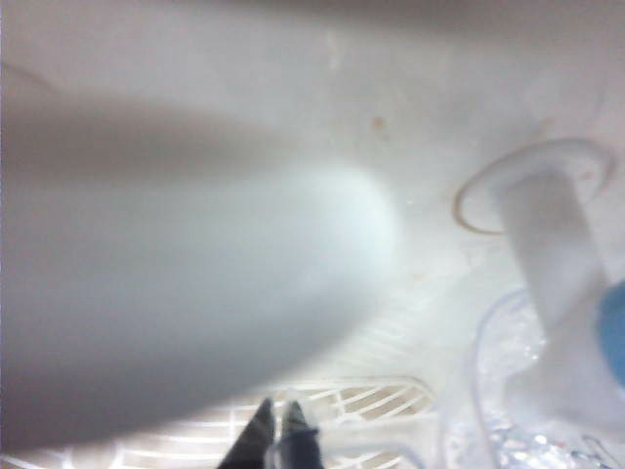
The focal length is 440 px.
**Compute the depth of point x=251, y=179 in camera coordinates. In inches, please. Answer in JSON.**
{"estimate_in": 3.5}

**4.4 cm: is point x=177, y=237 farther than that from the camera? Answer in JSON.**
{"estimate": true}

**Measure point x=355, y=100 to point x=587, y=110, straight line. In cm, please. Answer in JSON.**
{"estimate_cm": 4.1}

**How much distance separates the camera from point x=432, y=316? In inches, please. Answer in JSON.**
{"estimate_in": 6.5}

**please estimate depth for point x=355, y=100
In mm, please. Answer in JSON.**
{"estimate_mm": 74}

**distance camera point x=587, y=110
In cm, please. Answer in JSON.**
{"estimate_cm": 7.8}

